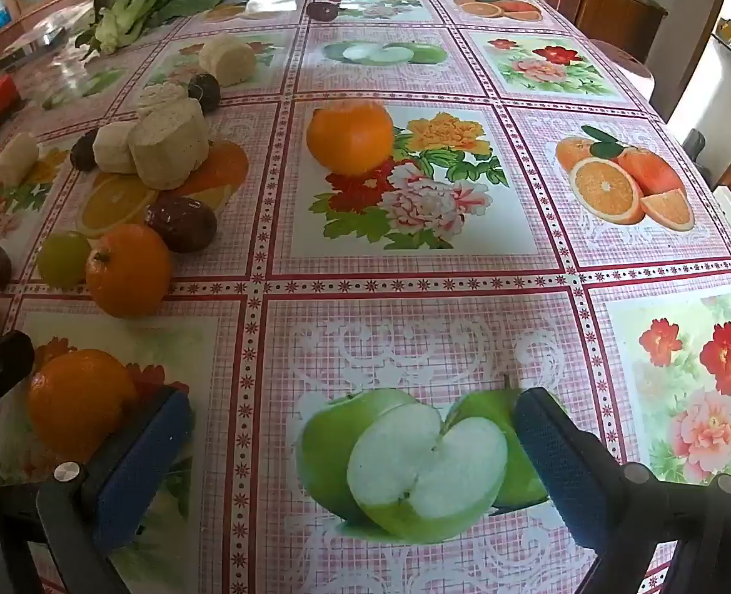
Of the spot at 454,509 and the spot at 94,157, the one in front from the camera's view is the spot at 454,509.
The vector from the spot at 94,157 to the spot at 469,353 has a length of 20.1 cm.
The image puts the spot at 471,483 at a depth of 10.1 cm.
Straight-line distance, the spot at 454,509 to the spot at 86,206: 20.1 cm.
